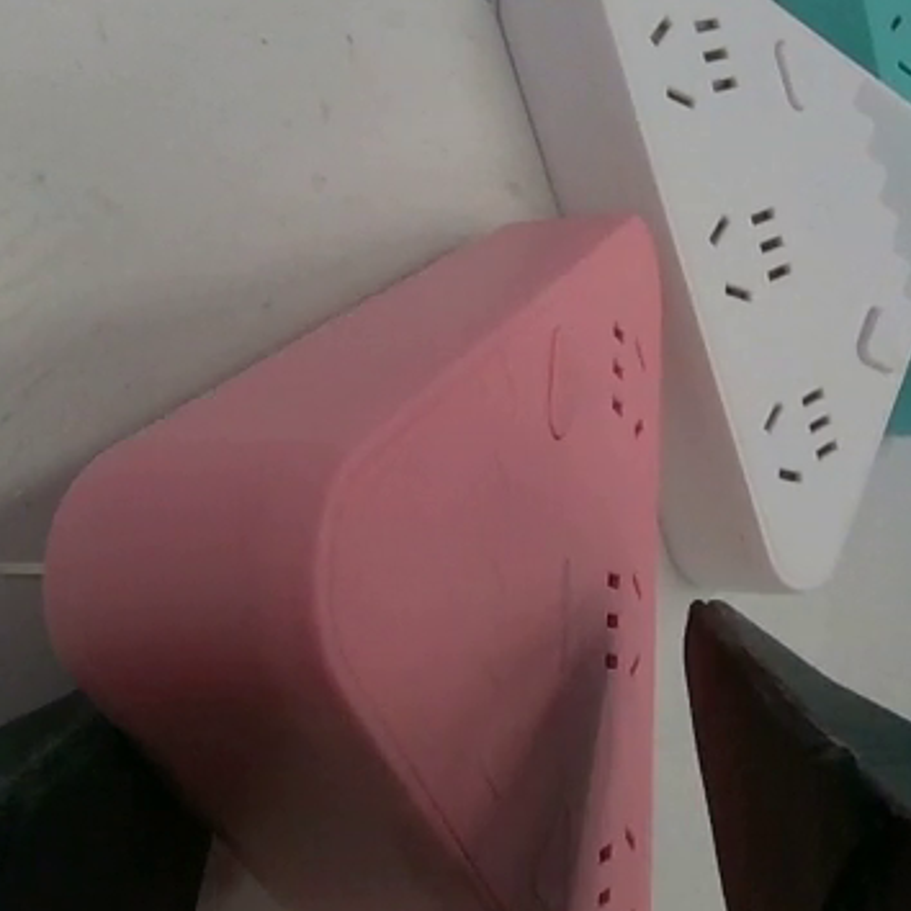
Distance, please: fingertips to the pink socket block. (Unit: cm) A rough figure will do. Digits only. 6
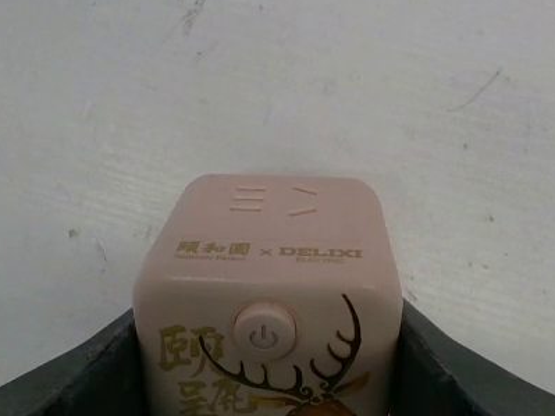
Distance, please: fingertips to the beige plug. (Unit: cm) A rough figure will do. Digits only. 5
